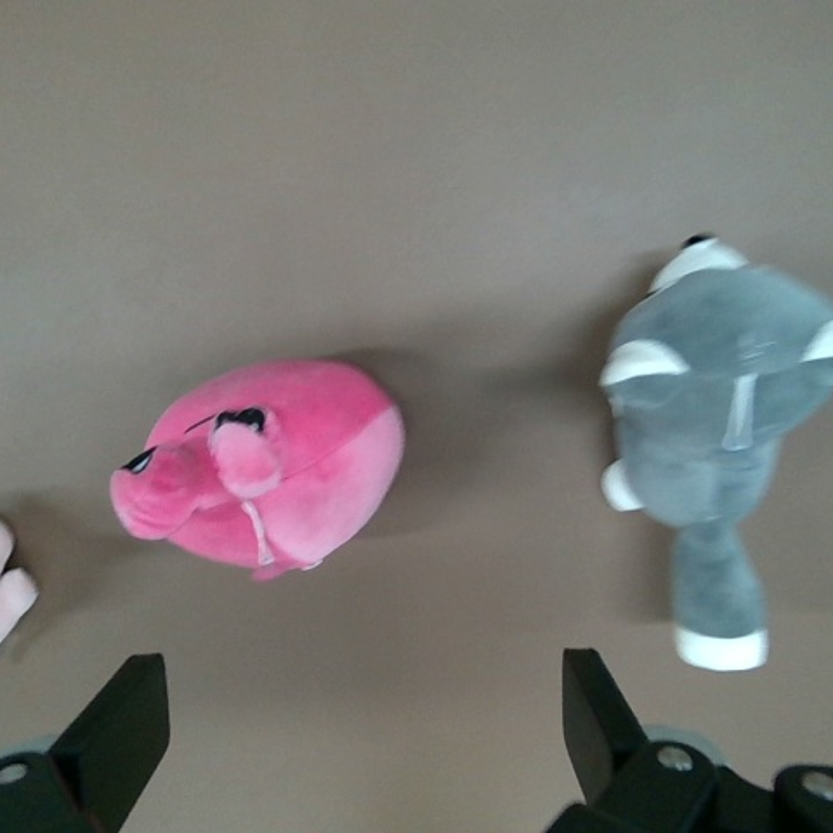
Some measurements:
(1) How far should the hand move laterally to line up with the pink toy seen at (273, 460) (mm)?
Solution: Left: 62 mm.
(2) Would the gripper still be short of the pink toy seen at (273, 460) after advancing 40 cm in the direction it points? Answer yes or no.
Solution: No.
